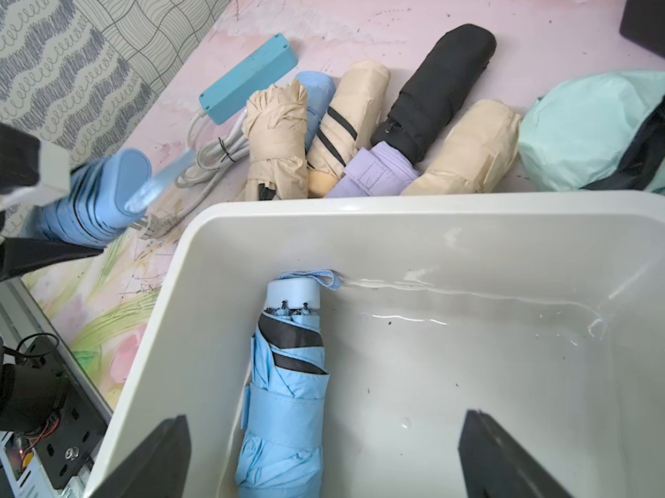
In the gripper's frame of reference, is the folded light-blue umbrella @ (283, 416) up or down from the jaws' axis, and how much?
Down 14.3 centimeters

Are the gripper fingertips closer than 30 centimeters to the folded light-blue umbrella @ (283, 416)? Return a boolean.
True

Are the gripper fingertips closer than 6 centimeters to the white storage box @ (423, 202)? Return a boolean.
False

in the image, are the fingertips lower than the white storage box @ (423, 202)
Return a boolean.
True

